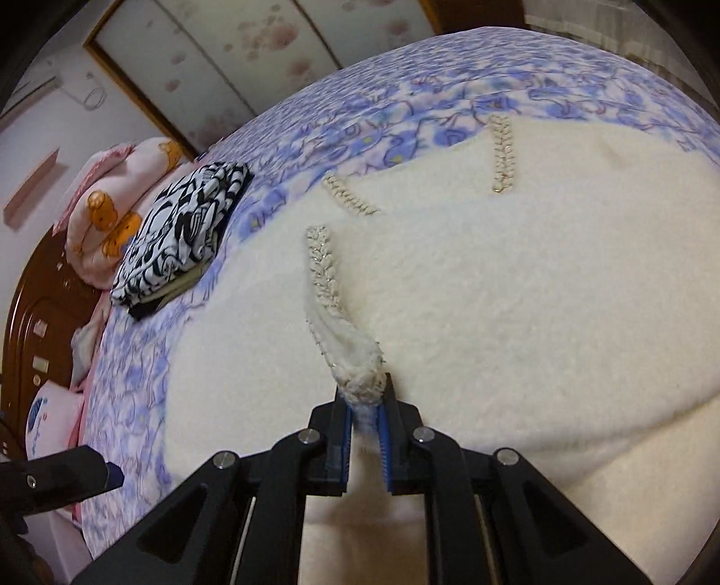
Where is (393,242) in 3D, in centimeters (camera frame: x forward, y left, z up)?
(18.5, -2.2, 4.6)

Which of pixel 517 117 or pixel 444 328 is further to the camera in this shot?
pixel 517 117

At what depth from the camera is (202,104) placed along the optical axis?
138.2 centimetres

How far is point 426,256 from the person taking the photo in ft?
0.553

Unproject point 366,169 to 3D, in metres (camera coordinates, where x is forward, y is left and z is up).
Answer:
(0.271, -0.006, 0.151)

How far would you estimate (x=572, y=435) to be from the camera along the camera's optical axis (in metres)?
0.086

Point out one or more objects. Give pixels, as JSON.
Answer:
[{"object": "cardigan", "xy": [585, 495]}, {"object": "dark wooden headboard", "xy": [35, 288]}]

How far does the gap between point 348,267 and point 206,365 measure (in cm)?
15.3

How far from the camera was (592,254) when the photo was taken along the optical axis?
118mm

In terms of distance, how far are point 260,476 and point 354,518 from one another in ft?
0.259

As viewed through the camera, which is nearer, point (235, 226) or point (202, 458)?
point (202, 458)

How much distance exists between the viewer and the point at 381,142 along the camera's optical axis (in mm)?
286

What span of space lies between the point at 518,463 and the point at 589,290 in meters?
0.109

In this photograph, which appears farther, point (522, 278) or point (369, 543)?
point (522, 278)

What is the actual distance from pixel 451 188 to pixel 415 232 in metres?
0.056

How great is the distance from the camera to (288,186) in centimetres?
32.6

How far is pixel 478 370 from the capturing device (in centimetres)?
12.3

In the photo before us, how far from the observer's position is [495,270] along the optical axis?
0.144 m
